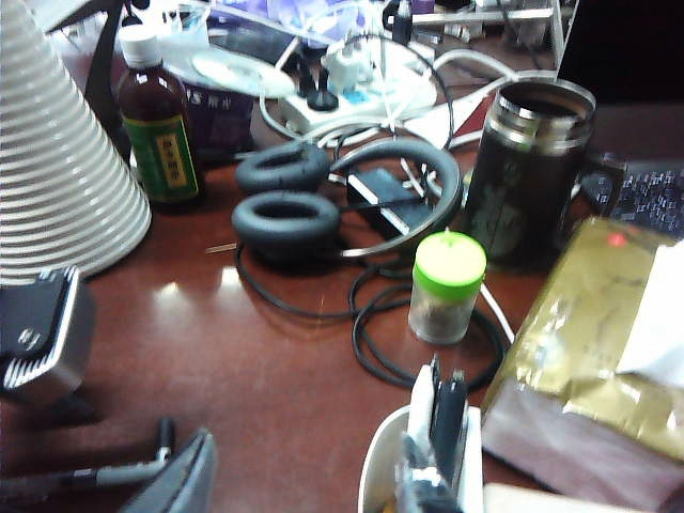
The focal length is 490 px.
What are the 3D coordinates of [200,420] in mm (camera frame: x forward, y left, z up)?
(341, 104, -115)

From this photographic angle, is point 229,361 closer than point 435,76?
Yes

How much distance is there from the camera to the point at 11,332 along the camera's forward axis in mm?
228

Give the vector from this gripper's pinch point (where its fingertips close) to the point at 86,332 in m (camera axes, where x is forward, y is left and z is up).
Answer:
(0.130, 0.120, 0.007)

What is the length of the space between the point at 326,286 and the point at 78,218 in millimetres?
218

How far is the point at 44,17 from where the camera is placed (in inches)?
16.50

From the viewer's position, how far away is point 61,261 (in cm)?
41.7

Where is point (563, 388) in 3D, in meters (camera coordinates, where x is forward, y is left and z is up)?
(0.260, -0.114, -0.070)

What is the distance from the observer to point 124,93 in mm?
433

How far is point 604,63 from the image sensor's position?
39.7 centimetres

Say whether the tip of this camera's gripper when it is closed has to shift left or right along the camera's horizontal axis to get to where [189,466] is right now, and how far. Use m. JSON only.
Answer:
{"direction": "left", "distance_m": 0.020}

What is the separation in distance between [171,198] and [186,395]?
0.725ft

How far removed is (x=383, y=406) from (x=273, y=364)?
90 mm

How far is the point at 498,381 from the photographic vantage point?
283 mm

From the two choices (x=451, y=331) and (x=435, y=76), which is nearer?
(x=451, y=331)

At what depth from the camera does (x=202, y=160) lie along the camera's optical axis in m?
0.573

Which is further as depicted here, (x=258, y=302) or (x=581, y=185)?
(x=581, y=185)

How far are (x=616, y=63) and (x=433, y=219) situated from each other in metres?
0.192

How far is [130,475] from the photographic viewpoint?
30.0cm

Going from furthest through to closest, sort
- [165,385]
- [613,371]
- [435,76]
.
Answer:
[435,76]
[165,385]
[613,371]

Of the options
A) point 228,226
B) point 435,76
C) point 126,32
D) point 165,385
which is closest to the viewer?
point 165,385

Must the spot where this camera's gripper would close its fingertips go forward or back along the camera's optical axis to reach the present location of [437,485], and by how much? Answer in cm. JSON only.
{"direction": "back", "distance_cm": 2.2}

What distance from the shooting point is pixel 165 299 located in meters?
0.423

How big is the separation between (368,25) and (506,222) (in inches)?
19.59

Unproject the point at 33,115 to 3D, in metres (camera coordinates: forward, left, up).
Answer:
(0.370, 0.239, 0.106)

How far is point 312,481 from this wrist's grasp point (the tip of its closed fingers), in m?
0.222

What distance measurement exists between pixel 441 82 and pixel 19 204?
1.665 ft
